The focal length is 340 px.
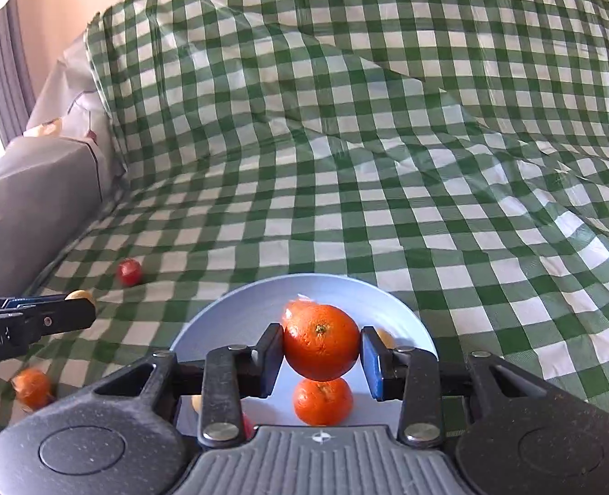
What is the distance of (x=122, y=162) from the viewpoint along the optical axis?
0.58 m

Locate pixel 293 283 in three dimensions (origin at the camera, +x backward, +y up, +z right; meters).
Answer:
(-0.303, -0.032, -0.010)

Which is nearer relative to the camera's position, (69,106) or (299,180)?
(299,180)

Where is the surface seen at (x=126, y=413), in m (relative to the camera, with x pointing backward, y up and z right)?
(-0.058, -0.034, -0.037)

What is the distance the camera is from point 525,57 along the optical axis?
1.588 feet

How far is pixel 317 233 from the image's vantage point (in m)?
0.40

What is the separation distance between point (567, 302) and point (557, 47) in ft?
1.87

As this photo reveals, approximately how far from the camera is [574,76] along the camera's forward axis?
47.0cm

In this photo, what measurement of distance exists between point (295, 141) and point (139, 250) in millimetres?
297

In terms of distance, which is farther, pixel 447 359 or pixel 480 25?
pixel 480 25

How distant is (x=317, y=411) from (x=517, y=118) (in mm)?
609

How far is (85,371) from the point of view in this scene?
0.26 m

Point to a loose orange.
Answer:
[32, 388]

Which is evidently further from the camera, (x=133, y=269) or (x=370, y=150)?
(x=370, y=150)

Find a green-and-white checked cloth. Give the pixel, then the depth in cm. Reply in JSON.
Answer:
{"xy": [418, 175], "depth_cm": 47.1}

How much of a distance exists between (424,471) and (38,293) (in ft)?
1.60

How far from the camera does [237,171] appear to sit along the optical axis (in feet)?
1.81

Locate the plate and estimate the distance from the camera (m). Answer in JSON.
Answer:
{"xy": [326, 285], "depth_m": 0.297}

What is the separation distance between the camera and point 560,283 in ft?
0.90

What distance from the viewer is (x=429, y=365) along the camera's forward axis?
0.275 ft
